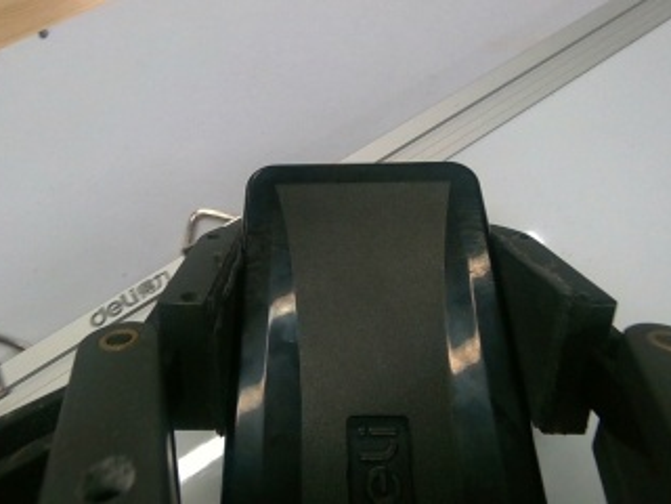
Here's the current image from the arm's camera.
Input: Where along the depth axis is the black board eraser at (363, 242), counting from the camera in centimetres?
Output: Approximately 8.4 cm.
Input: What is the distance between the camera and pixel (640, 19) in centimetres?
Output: Its depth is about 16.7 cm.
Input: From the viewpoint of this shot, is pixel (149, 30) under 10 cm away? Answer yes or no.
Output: no
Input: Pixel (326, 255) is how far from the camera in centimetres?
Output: It's about 8.3 cm away.
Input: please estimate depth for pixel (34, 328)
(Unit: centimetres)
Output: Estimated at 12.4 cm.
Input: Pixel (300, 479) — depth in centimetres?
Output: The depth is 6.4 cm.
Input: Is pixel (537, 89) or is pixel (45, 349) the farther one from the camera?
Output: Pixel (537, 89), by depth.
